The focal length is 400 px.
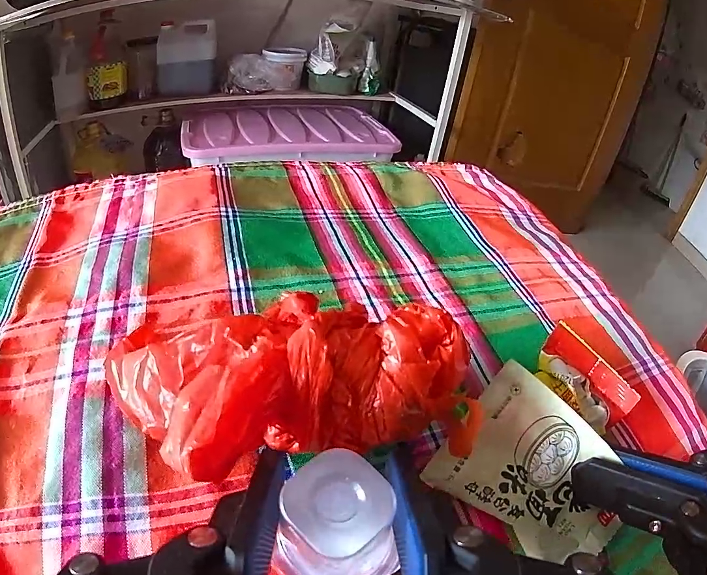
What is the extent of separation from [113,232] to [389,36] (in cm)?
121.2

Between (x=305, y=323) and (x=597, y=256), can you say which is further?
(x=597, y=256)

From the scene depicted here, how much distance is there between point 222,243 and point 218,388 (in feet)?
0.413

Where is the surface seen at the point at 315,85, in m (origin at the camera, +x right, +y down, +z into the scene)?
(-0.096, -0.575, 1.031)

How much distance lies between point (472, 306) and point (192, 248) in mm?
153

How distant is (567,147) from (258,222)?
1.359m

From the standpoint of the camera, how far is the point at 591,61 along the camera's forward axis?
3.254 feet

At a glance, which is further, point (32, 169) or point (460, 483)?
point (32, 169)

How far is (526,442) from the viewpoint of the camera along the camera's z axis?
0.130 metres

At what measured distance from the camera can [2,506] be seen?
0.085 m

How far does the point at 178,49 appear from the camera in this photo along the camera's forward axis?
827 millimetres

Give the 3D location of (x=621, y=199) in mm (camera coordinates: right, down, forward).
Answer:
(1786, -669, 2219)

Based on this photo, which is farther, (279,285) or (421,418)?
(279,285)

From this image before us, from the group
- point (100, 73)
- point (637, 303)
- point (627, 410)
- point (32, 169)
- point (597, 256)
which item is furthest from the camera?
point (597, 256)

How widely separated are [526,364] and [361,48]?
1.090 metres

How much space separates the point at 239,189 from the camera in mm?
254

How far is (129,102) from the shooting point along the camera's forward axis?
0.875 m

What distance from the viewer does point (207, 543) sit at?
64 millimetres

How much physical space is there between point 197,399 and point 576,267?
271mm

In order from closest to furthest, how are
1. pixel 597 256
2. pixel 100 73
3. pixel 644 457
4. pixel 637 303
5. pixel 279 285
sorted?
pixel 644 457
pixel 279 285
pixel 100 73
pixel 637 303
pixel 597 256

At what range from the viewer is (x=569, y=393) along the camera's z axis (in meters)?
0.145

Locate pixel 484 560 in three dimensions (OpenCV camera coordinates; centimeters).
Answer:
(2.7, 5.1, 6.2)

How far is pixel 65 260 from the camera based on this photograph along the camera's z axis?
0.188m
